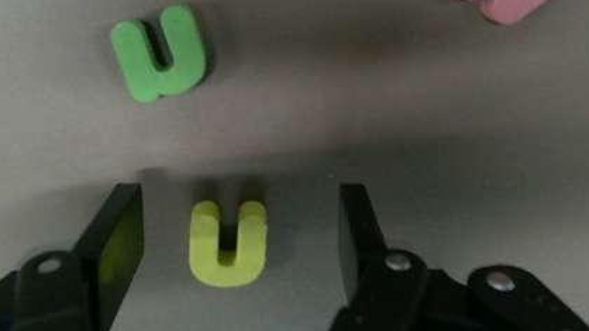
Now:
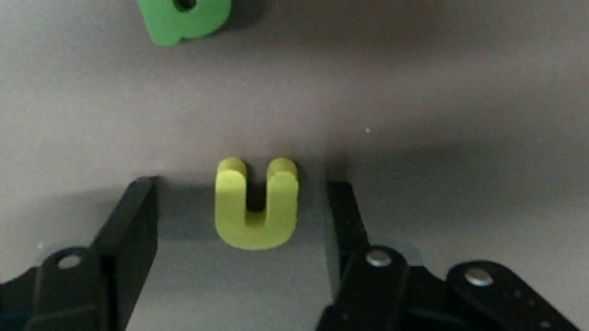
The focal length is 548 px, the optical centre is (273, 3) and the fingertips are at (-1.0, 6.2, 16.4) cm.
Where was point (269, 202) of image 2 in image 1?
[240, 243]
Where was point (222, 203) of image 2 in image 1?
[195, 245]
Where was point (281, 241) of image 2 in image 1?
[251, 278]
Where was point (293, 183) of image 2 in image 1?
[262, 226]
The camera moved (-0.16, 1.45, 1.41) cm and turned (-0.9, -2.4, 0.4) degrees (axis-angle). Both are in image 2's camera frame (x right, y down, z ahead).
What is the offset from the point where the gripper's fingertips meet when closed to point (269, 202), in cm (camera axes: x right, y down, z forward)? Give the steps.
In image 1: (240, 243)
Lens distortion: small
Corrected for the turn = (240, 243) rotated by (0.9, 2.4, -0.4) degrees = (265, 233)
Shift in y = 233 - 202 = 31 px
Pixels from centre = 233 - 3 = 230 px
Depth = (focal length * move down - pixels from centre * move ahead) / shift = (548 * 1.45 - 230 * 1.41) / 31 = (794.6 - 324.3) / 31 = 470.3 / 31 = 15.2 cm
Right of the camera = (x - centre x) * depth / focal length = (269 - 273) * 15.2 / 548 = -0.1 cm
Down from the camera = (y - centre y) * depth / focal length = (202 - 3) * 15.2 / 548 = 5.5 cm
From the fingertips = (right, down, depth) - fingertips = (-0.1, 5.5, 15.2) - (-1.0, 6.2, 16.4) = (0.9, -0.7, -1.2) cm
Between the fingers? yes
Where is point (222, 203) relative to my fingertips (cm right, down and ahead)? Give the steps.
In image 1: (195, 245)
Lens distortion: small
Corrected for the turn = (195, 245) rotated by (0.9, 2.4, -0.4) degrees = (220, 234)
Shift in y = 234 - 203 = 31 px
Pixels from centre = 234 - 3 = 231 px
Depth = (focal length * move down - pixels from centre * move ahead) / shift = (548 * 1.45 - 231 * 1.41) / 31 = (794.6 - 325.71) / 31 = 468.89 / 31 = 15.1 cm
Right of the camera = (x - centre x) * depth / focal length = (222 - 273) * 15.1 / 548 = -1.4 cm
Down from the camera = (y - centre y) * depth / focal length = (203 - 3) * 15.1 / 548 = 5.5 cm
From the fingertips = (right, down, depth) - fingertips = (-1.4, 5.5, 15.1) - (-1.0, 6.2, 16.4) = (-0.4, -0.7, -1.3) cm
Between the fingers? yes
